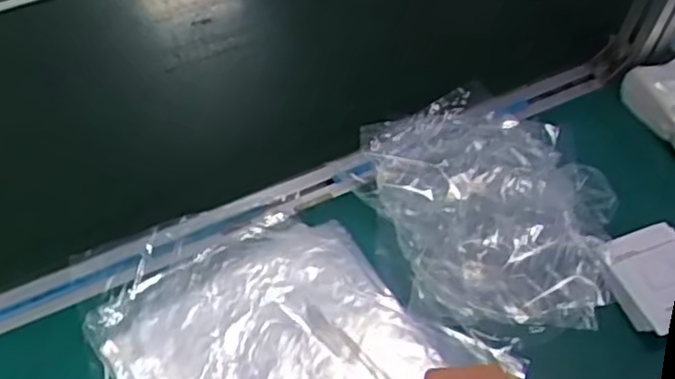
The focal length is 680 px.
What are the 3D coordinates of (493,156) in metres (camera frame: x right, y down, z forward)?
(0.165, -0.035, 0.726)

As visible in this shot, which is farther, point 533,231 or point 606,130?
point 606,130

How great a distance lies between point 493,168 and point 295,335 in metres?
0.28

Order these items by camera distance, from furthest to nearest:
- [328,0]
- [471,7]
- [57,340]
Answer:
1. [471,7]
2. [328,0]
3. [57,340]

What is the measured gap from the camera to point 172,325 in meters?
0.62

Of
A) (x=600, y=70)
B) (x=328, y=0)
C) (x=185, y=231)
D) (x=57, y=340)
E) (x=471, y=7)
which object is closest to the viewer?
(x=57, y=340)

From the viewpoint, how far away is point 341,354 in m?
0.60

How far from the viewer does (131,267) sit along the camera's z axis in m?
0.66

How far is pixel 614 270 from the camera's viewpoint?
0.65 meters

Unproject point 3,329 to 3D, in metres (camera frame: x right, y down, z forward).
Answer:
(-0.301, 0.126, 0.616)

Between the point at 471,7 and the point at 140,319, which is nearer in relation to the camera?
the point at 140,319

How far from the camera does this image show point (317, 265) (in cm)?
66.3

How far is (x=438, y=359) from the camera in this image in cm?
60.4

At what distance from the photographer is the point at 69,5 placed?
937 mm

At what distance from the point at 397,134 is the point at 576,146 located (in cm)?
18.6

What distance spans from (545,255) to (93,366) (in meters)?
0.41

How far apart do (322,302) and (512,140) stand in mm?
264

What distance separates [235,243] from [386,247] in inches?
5.91

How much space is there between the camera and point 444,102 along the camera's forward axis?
742 mm

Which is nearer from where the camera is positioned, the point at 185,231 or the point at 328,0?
the point at 185,231

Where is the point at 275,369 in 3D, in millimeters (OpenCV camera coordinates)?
(-53, 155, 589)

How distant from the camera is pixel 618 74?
0.81 metres

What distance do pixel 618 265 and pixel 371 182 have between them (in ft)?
0.83
